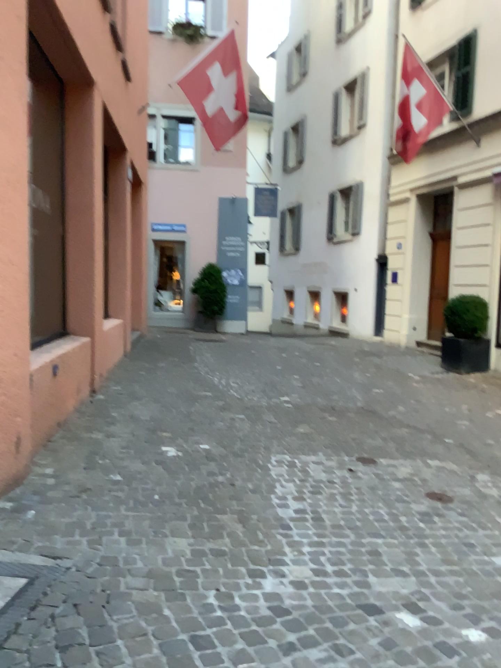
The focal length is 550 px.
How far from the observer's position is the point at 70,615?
6.88ft

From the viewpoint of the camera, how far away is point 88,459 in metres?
3.94

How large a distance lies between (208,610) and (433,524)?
1777mm

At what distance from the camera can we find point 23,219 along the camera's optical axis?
322cm

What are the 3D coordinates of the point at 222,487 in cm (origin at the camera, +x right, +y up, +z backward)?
(-18, -107, -366)

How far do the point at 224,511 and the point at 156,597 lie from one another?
1.04 m

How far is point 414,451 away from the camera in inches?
195

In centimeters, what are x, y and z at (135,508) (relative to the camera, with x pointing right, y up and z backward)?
(-65, -105, -317)

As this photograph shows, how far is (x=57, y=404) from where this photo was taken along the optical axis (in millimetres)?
4469

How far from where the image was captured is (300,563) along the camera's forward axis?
273 centimetres

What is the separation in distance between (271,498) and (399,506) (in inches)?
34.0

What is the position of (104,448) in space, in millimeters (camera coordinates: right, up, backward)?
(-1106, -931, -4207)

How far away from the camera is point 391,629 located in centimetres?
225

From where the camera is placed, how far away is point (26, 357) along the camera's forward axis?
10.9ft

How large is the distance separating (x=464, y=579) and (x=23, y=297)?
9.30 feet

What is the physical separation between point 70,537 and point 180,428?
2.28 metres

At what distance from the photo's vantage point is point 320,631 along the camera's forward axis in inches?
85.6
